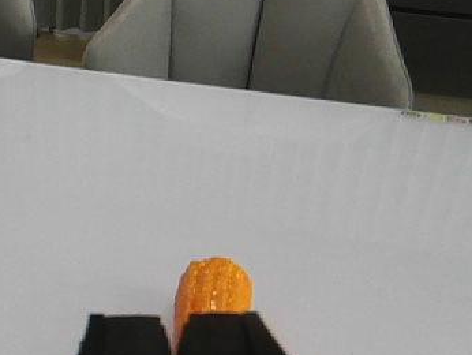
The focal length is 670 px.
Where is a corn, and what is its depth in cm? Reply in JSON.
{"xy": [214, 286], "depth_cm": 39.2}
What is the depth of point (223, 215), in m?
0.56
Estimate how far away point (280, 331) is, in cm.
42.8
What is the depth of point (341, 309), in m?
0.46
